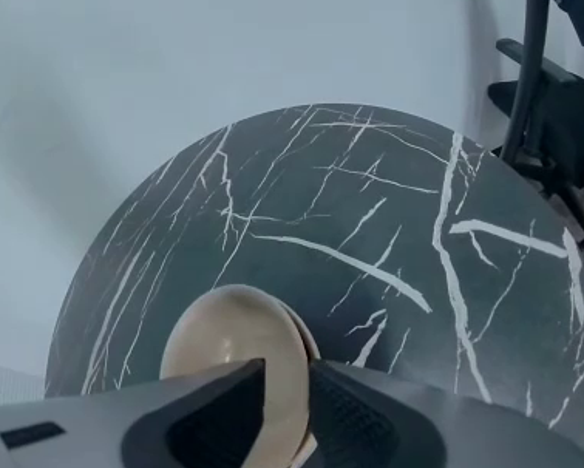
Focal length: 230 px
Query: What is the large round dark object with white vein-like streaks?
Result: A marble-patterned table
Query: Along the viewing direction, how far away is the marble table at pixel (407, 207) (centimetres)? Just the number.
Result: 19.6
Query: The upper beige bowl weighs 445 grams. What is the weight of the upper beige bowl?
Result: The upper beige bowl weighs 445 grams.
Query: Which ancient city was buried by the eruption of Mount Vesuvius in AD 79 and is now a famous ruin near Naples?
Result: Pompeii
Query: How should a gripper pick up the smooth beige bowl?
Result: Gently, by its rim
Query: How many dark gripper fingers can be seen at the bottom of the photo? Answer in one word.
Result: Two
Query: Work out how far the point at (124, 263) is from the camera's viewpoint. Report lengths in centimetres. Just the number.
Result: 33.1
